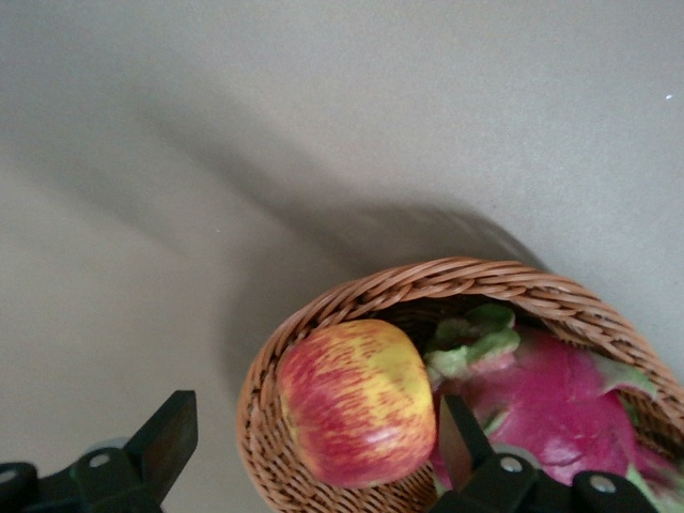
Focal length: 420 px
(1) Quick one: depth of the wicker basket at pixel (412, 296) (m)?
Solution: The depth is 0.196m.
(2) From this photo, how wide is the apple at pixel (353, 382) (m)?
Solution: About 0.063m across.
